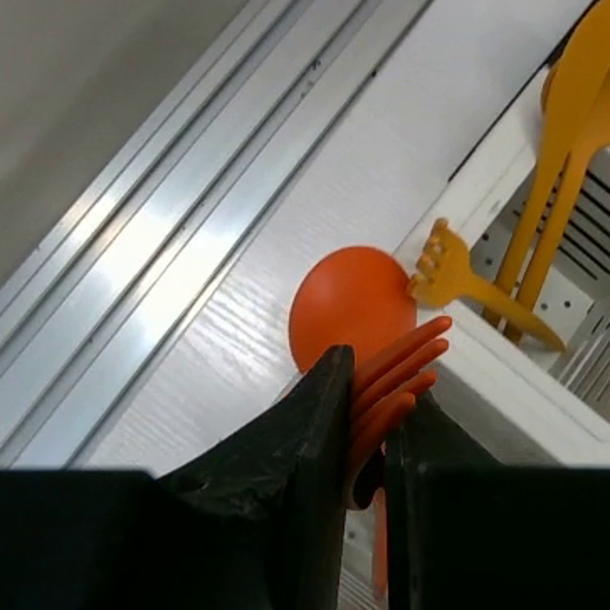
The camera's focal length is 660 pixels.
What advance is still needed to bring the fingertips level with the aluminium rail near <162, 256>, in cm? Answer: Roughly 14.0 centimetres ahead of the tips.
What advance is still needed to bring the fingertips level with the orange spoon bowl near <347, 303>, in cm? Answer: Roughly 2.5 centimetres ahead of the tips.
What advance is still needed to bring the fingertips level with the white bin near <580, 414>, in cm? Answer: Roughly 1.9 centimetres ahead of the tips.
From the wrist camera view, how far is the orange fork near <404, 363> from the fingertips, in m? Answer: My estimate: 0.019 metres.
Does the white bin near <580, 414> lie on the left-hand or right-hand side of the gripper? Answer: Looks like right.
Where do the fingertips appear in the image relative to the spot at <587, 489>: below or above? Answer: The fingertips appear above the spot at <587, 489> in the image.
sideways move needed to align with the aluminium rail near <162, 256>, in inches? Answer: Just about 4.4 inches to the left.
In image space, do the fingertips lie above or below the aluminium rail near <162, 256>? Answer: In the picture, the fingertips are below the aluminium rail near <162, 256>.
